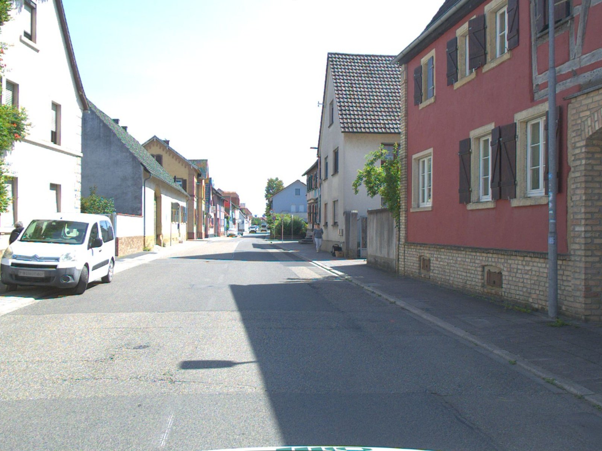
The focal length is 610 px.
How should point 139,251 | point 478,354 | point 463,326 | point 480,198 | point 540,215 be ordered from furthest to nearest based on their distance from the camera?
point 139,251 > point 480,198 > point 540,215 > point 463,326 > point 478,354

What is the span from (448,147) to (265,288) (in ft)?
18.5

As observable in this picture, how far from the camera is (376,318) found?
10.3m

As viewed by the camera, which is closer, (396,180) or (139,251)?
(396,180)

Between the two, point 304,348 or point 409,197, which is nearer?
point 304,348

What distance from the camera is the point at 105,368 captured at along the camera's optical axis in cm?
660

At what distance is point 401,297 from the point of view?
1288 centimetres

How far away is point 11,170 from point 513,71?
13841 millimetres

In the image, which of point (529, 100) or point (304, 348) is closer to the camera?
point (304, 348)

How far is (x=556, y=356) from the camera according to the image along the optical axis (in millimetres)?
7231

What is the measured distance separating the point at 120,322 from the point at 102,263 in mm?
6012

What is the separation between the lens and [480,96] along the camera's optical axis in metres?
13.1

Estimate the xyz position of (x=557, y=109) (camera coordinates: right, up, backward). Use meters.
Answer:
(4.03, 1.74, -9.61)

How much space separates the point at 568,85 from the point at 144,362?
26.0 ft

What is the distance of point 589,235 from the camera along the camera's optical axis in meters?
9.24

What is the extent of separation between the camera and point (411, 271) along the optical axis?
17770 millimetres

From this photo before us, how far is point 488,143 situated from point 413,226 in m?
4.58

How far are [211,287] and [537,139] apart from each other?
8228 millimetres

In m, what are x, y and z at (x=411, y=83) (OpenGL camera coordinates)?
(3.27, 4.03, -18.10)

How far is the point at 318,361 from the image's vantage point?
277 inches

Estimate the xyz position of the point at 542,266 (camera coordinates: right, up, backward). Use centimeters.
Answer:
(417, -67, -1058)

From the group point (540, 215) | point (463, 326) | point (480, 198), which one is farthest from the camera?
point (480, 198)

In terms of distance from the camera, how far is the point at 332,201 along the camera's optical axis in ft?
111
